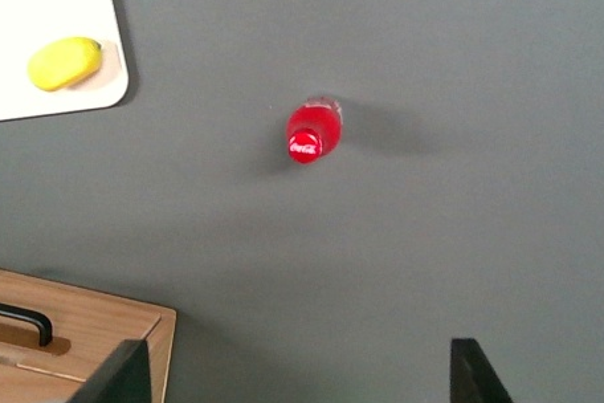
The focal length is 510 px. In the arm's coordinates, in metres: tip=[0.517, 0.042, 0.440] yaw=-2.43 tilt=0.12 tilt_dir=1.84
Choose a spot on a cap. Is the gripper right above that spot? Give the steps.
Cap: at (303, 141)
Where the gripper would land: (338, 136)
Error right in the picture ≈ -0.025 m
Error up in the picture ≈ 0.012 m
Picture right, in the arm's axes = (cos(yaw), sin(yaw)) = (cos(-2.43), sin(-2.43)) = (-0.757, -0.653)
Picture up, in the arm's axes = (-sin(yaw), cos(yaw)) = (0.653, -0.757)
Move = error right × picture right + error up × picture up = -0.025 × (-0.757, -0.653) + 0.012 × (0.653, -0.757) = (0.027, 0.007) m
Goal = tip + move = (0.517, 0.042) + (0.027, 0.007) = (0.544, 0.049) m
Distance to move = √(0.027² + 0.007²) = 0.028 m
Lined up (within 0.02 m)? 0.028 ≥ 0.02, so no
